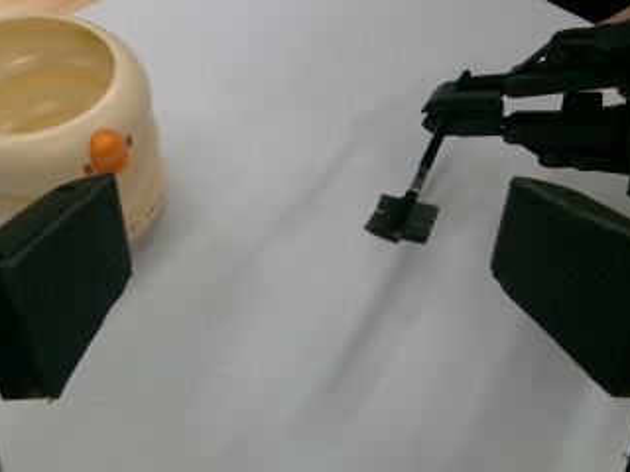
whats closer to the camera the surface at <514, 372> or the surface at <62, 374>
Reply in plain English.
In the comparison between the surface at <514, 372> and the surface at <62, 374>, the closer to the camera is the surface at <62, 374>.

Find out if the surface at <546, 254> is farther than 200mm from the camera
no

I'd like to know which is nearer the camera: the surface at <274, 258> or the surface at <227, 117>. Reply in plain English.
Of the surface at <274, 258> and the surface at <227, 117>, the shallower in depth is the surface at <274, 258>.

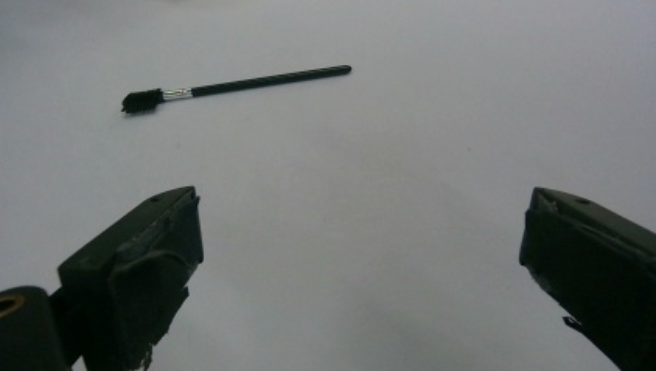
whats closer to the camera the surface at <179, 61> or the surface at <639, 171>
Reply in plain English.
In the comparison between the surface at <179, 61> and the surface at <639, 171>, the closer to the camera is the surface at <639, 171>.

Find out if the surface at <333, 312> is farther than 110mm from the camera
yes

I'd like to know which is nearer the camera: the surface at <165, 131> or the surface at <625, 179>. Reply in plain English.
Of the surface at <165, 131> and the surface at <625, 179>, the shallower in depth is the surface at <625, 179>.

